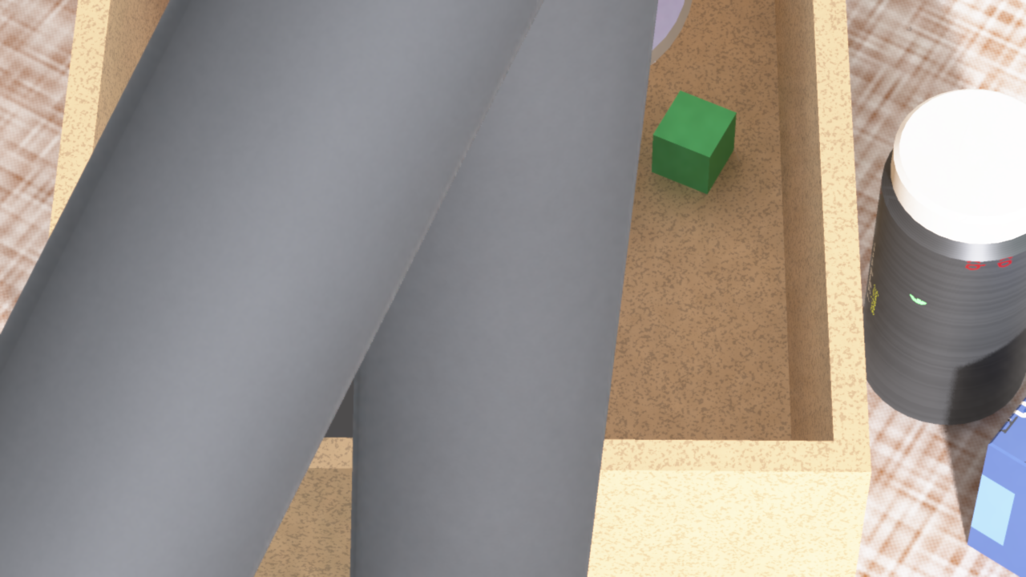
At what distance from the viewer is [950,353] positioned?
1.108 m

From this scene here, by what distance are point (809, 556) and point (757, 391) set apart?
17.7 centimetres

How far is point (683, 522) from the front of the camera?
3.195 feet

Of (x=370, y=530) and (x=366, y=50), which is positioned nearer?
(x=366, y=50)

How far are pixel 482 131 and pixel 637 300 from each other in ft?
1.968

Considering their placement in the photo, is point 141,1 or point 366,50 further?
point 141,1

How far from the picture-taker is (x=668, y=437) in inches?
45.29

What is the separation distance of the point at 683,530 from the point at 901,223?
15.6cm

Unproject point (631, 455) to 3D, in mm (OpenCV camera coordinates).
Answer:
(36, 51, 951)

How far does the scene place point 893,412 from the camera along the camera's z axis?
1158 millimetres

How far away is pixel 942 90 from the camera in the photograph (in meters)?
1.243

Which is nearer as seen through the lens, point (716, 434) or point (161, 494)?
point (161, 494)

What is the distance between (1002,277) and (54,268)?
60.6 centimetres

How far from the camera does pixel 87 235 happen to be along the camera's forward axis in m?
0.514

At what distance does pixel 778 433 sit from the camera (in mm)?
1151

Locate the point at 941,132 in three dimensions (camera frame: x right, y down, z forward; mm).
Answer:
(147, -53, 1066)

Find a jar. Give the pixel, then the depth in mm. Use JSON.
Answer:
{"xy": [951, 261], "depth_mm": 1063}

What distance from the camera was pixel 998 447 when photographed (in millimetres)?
1066
